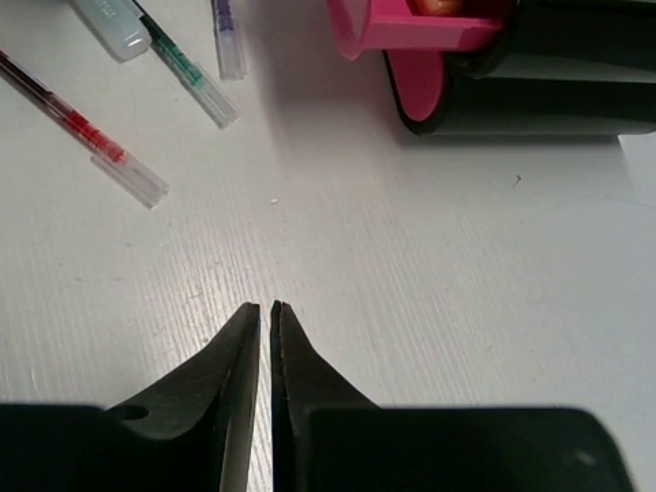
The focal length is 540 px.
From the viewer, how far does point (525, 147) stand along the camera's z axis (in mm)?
390

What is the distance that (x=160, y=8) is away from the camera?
0.331 m

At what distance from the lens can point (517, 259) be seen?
35.4cm

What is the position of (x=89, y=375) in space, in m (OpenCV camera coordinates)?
(-0.115, 0.062, 0.247)

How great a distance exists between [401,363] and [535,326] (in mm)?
97

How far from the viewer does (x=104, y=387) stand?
0.247m

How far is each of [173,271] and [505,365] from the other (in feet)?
0.660

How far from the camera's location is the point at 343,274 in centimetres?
31.0

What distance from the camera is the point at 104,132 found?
0.953 feet

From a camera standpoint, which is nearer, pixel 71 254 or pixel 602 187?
pixel 71 254

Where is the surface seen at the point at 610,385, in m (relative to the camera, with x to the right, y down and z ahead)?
(0.177, 0.088, 0.345)

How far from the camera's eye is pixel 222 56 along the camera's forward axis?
1.082 ft

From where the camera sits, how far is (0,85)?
280 mm

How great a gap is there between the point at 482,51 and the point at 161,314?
8.40 inches

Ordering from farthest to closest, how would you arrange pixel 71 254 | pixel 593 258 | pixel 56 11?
pixel 593 258, pixel 56 11, pixel 71 254

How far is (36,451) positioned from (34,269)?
0.848 ft

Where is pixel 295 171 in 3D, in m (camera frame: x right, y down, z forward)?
(-0.020, -0.045, 0.322)

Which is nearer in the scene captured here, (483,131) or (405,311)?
(405,311)

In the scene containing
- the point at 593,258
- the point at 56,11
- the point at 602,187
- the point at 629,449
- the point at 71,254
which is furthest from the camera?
the point at 602,187

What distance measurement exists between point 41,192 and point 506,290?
277mm

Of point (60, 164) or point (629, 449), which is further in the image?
point (629, 449)

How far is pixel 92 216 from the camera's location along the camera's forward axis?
0.273 meters

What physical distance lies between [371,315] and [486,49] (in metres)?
0.153
